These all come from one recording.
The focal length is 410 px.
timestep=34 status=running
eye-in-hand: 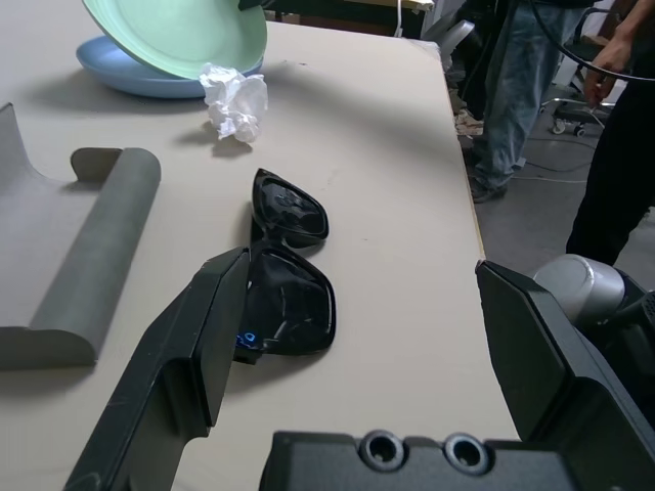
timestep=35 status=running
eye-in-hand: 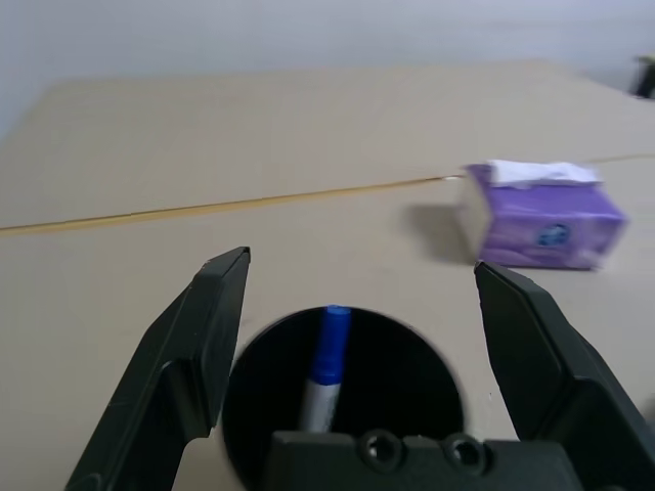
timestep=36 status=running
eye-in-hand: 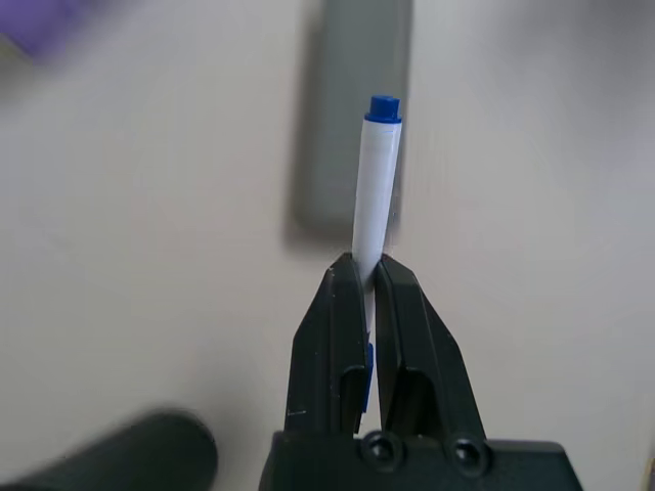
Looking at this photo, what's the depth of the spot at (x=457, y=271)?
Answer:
approx. 0.265 m
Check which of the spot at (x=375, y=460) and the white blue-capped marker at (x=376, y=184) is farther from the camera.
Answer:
the white blue-capped marker at (x=376, y=184)
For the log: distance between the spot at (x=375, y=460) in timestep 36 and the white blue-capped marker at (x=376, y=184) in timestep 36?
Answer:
approx. 0.070 m
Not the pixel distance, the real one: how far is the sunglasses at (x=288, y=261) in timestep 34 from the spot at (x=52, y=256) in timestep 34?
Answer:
approx. 0.138 m
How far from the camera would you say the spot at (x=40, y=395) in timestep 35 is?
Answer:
approx. 0.268 m
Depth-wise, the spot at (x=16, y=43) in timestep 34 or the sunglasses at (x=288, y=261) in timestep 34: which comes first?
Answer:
the sunglasses at (x=288, y=261) in timestep 34
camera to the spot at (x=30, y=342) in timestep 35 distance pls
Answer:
approx. 0.301 m
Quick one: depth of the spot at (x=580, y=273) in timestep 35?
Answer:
approx. 0.380 m
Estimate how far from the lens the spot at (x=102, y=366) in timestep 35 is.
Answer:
approx. 0.287 m
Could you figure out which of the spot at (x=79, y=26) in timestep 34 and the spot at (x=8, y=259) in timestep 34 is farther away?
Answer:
the spot at (x=79, y=26) in timestep 34
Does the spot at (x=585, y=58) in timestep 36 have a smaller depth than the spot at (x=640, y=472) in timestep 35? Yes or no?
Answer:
no
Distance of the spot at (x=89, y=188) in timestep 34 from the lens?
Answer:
approx. 0.285 m
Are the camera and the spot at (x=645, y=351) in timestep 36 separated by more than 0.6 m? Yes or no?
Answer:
no
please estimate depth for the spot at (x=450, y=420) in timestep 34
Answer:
approx. 0.188 m
